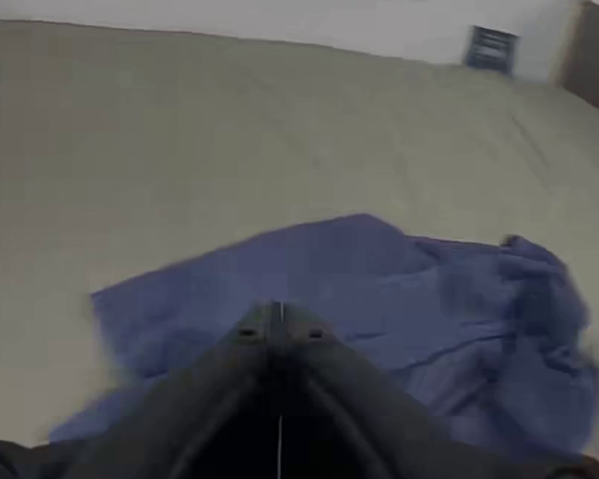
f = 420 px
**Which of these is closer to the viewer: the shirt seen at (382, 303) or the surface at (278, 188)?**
the shirt seen at (382, 303)

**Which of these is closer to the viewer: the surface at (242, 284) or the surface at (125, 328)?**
the surface at (125, 328)

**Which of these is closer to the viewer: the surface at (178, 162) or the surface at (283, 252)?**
the surface at (283, 252)

